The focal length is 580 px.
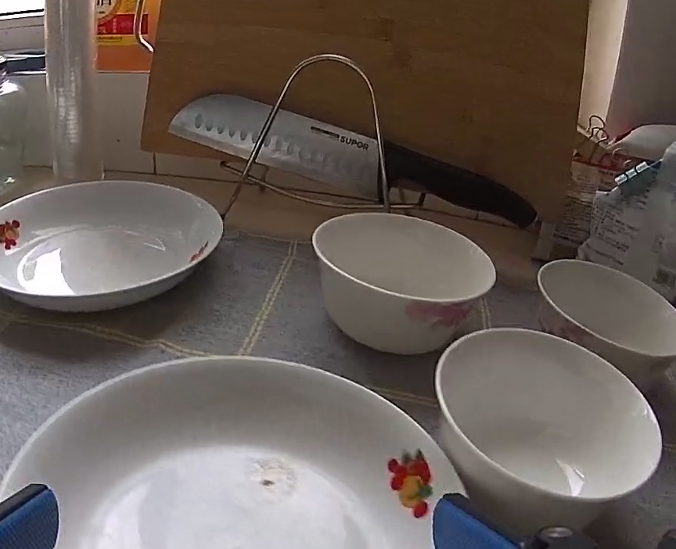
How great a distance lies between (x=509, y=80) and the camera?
1.450 feet

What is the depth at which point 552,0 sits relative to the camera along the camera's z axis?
0.428 meters

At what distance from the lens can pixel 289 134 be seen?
451 mm

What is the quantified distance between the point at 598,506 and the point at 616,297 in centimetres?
21.5

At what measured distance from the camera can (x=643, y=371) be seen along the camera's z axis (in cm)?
29.9

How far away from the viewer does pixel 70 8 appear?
0.431 meters

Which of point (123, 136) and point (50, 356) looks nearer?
point (50, 356)

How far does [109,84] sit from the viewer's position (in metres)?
0.537

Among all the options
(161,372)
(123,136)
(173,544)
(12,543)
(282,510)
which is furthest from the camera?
(123,136)

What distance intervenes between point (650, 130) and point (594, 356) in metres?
0.308

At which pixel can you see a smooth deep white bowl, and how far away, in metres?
(550, 425), 0.278 metres

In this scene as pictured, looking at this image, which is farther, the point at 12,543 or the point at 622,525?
the point at 622,525

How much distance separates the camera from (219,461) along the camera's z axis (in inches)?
9.73

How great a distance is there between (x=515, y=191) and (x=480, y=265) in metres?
0.128

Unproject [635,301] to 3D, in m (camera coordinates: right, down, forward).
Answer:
(0.209, 0.012, 0.369)

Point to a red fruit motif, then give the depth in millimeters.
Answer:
(411, 485), 233 millimeters

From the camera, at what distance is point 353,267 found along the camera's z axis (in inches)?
15.05

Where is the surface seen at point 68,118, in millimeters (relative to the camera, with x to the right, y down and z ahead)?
(-237, -149, 476)

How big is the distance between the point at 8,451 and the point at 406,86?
14.98 inches
